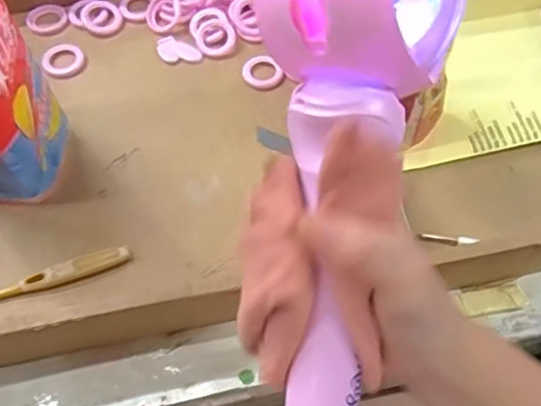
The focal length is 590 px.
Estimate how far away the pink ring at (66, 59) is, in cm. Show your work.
Endpoints: (41, 61), (86, 61)
Actual size ~ 4.2 cm
Size in the image = 86 - 41 = 45 px
Distance from the camera = focal length * actual size / size in the image = 590 * 4.2 / 45 = 55.1 cm
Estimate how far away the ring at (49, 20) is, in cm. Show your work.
Endpoints: (24, 21), (69, 21)
Actual size ~ 4.4 cm
Size in the image = 69 - 24 = 45 px
Distance from the camera = focal length * actual size / size in the image = 590 * 4.4 / 45 = 57.7 cm
